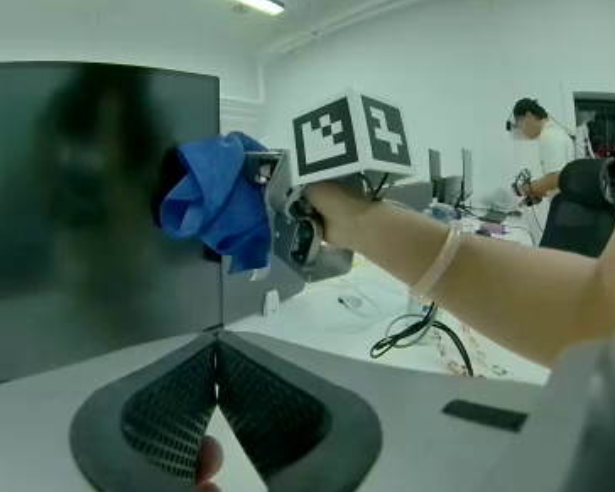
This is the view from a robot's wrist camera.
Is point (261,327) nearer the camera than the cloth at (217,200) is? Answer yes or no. No
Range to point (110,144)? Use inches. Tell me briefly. The camera is separated from point (110,144) by 7 in.
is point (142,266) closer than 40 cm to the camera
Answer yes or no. Yes
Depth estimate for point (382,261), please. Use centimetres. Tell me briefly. In camera coordinates, point (382,261) has a depth of 23 cm.
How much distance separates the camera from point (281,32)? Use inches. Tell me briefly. Looking through the camera, point (281,32) is about 113 in away.
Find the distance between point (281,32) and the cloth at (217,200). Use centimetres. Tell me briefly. Point (281,32) and the cloth at (217,200) sit about 390 cm from each other.
